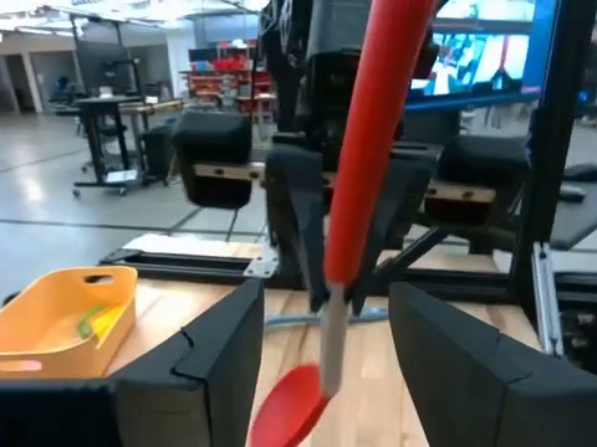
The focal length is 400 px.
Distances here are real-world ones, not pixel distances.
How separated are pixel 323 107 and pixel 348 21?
45 millimetres

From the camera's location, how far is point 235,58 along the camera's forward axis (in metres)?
4.927

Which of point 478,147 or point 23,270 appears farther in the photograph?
point 23,270

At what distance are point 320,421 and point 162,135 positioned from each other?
4024 millimetres

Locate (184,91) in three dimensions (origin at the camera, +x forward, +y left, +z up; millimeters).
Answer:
(4969, 1413, 1642)

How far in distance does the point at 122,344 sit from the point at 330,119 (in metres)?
0.487

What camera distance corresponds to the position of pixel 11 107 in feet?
17.807

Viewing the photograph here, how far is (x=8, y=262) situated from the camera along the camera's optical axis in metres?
2.642

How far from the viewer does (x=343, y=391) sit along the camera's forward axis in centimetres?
46.8

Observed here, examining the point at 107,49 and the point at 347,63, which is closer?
the point at 347,63

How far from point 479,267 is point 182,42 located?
16.474ft

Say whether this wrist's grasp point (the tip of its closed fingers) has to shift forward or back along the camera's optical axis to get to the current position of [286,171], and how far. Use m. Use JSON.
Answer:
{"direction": "forward", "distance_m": 0.093}

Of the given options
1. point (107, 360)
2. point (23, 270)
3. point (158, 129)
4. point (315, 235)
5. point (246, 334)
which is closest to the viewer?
point (246, 334)

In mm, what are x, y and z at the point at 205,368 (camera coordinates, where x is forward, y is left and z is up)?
(61, 14, -22)

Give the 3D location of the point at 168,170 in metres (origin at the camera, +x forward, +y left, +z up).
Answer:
(4.177, 1.357, 0.551)

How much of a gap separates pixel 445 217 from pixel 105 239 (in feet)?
10.206

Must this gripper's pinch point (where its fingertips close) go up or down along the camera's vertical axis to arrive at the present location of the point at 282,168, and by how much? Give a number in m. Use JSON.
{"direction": "up", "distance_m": 0.048}

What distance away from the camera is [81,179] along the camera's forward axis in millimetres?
4427

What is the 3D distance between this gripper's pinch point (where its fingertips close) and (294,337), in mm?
477

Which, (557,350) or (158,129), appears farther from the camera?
(158,129)

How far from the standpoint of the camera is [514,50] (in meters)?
1.095

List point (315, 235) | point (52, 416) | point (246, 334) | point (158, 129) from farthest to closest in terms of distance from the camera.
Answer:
point (158, 129)
point (315, 235)
point (246, 334)
point (52, 416)

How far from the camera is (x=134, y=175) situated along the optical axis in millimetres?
4035

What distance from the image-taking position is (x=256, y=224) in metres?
3.188

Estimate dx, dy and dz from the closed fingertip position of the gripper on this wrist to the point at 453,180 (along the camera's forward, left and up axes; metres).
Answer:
(0.115, -0.078, 0.044)

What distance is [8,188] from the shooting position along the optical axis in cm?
431.3

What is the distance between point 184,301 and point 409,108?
2.166ft
